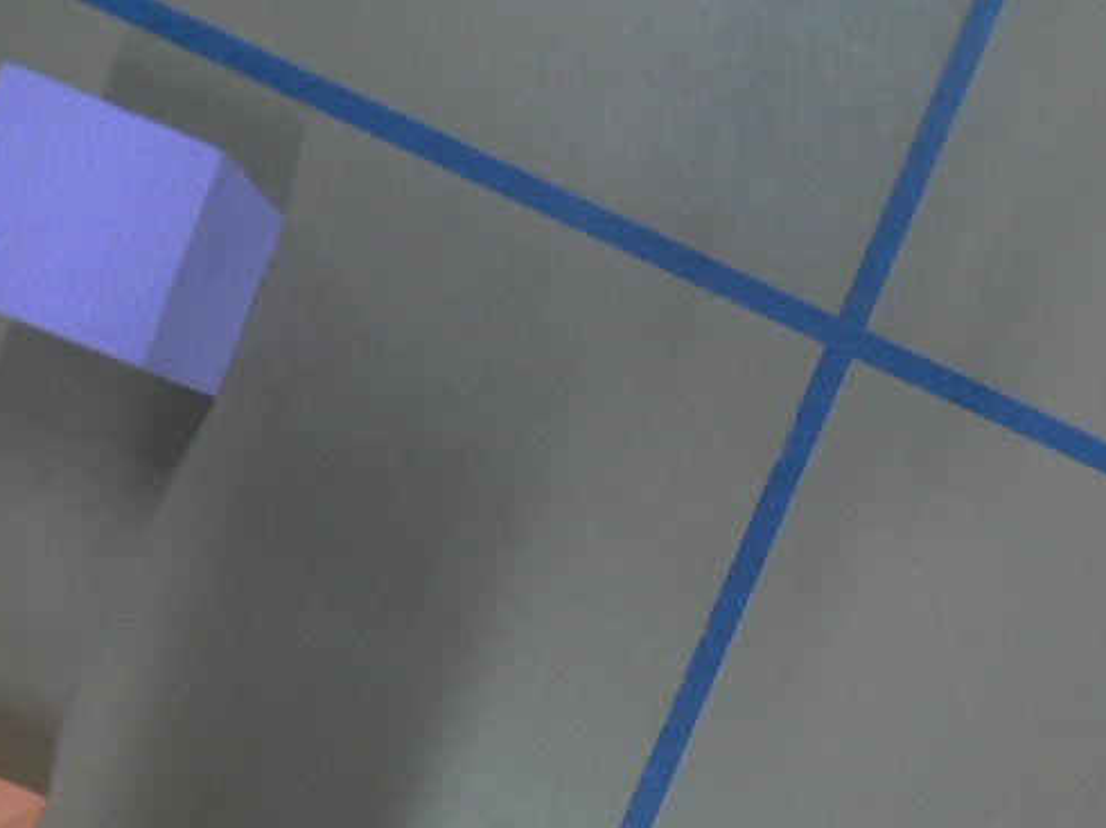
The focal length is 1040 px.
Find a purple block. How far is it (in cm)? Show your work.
Position in the image: (104, 228)
Endpoints: (67, 336), (151, 122)
Size in the image = √((151 − 67)² + (336 − 122)²) = 230 px
Real size ≈ 6.1 cm
Distance from the camera = focal length × real size ÷ size in the image = 1040 × 6.1 ÷ 230 = 27.6 cm
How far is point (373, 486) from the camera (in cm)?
33.8
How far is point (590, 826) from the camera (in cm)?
34.6
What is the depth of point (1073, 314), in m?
0.36
